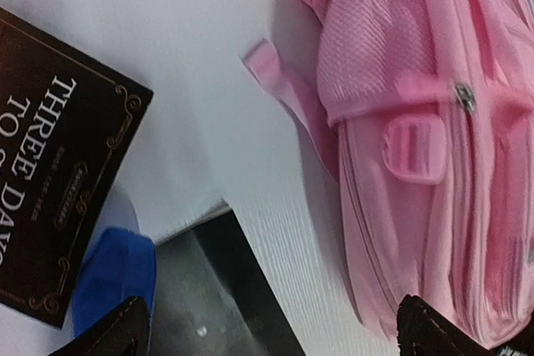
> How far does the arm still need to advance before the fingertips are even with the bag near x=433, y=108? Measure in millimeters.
84 mm.
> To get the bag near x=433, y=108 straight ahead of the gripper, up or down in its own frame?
Up.
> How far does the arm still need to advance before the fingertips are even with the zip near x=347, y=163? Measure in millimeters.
108 mm.
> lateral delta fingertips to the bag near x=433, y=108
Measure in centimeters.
8 cm to the right.
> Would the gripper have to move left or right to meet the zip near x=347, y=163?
Right.
